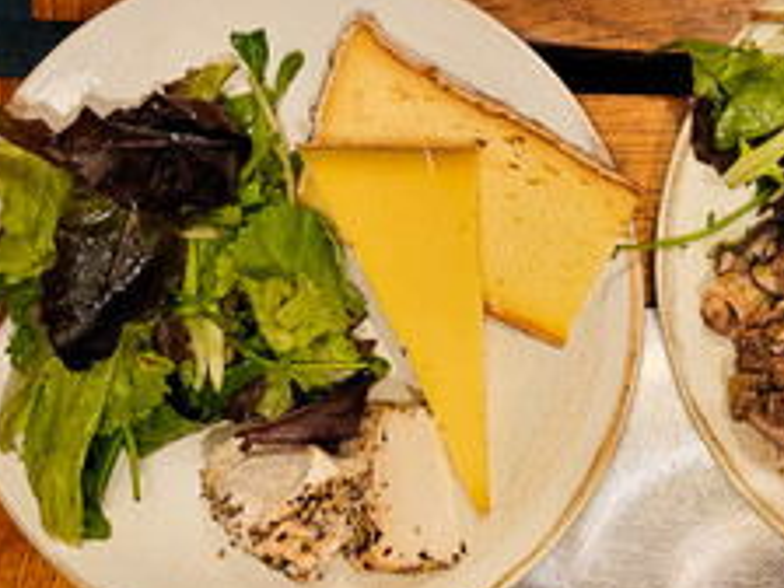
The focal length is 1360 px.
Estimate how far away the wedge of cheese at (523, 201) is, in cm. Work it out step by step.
Edge pixels: (319, 92), (603, 270)
Actual size ≈ 10.4 cm
Apparent size = √((603 − 319)² + (270 − 92)²) = 335 px
Distance from the camera = focal length × actual size / apparent size = 1360 × 10.4 / 335 = 42.2 cm
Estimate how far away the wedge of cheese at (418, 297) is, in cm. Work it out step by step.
Edge pixels: (466, 148), (478, 512)
Actual size ≈ 11.0 cm
Apparent size = √((478 − 466)² + (512 − 148)²) = 364 px
Distance from the camera = focal length × actual size / apparent size = 1360 × 11.0 / 364 = 41.1 cm
